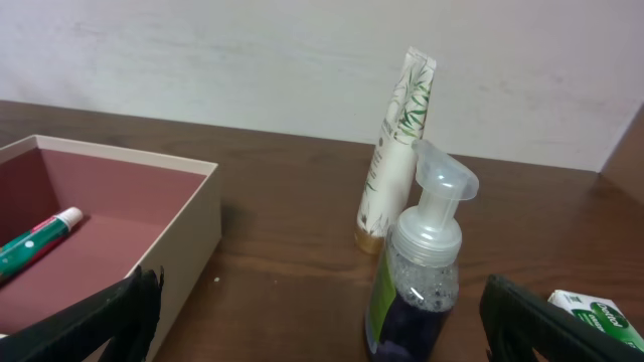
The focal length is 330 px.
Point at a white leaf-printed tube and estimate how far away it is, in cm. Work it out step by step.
Location: (389, 176)
Edges: (370, 253), (422, 53)
Size in the image = sqrt((422 - 370)^2 + (253 - 53)^2) = 207 px
Physical size ≈ 20.5 cm
Depth = focal length * physical size / size in the image = 330 * 20.5 / 207 = 32.7 cm
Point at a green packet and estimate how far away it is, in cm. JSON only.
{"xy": [596, 310], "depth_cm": 28.4}
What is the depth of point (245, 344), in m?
0.254
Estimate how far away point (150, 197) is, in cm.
33.6
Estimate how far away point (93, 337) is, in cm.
6.9
